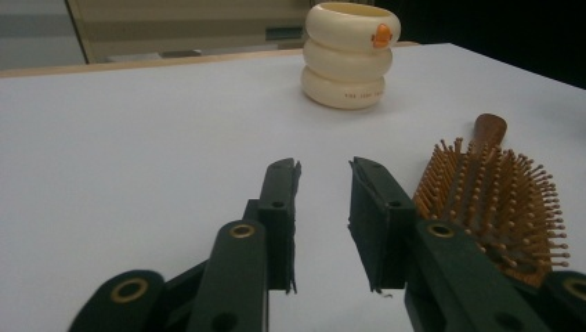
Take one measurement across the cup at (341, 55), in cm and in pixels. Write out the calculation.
Physical span ≈ 9.7 cm
Edges: (303, 52), (391, 60)
Apparent span = √((391 - 303)² + (60 - 52)²) = 88 px
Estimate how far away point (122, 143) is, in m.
0.26
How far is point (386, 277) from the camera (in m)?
0.08
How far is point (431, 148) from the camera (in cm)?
29.8
